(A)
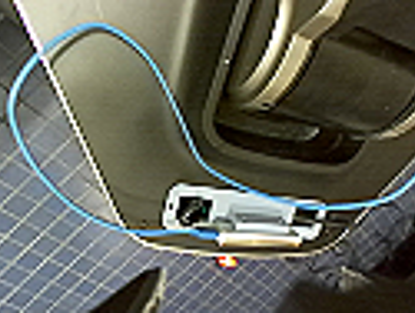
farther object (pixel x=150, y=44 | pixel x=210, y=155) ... pixel x=210, y=155
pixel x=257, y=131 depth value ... 37.7 centimeters
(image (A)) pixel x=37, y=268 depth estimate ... 67.1 centimeters
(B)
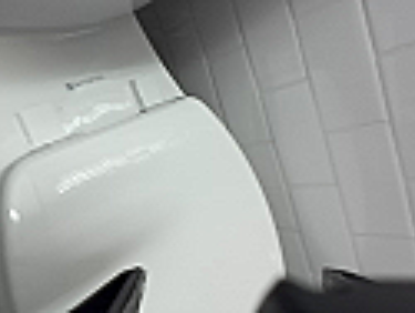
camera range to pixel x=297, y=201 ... 40.7 centimeters
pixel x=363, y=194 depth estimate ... 34.9 centimeters
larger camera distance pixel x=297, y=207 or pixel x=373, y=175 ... pixel x=297, y=207
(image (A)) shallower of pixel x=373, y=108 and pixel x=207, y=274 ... pixel x=373, y=108
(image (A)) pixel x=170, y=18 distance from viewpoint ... 26.6 centimeters
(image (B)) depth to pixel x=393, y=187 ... 32.7 centimeters
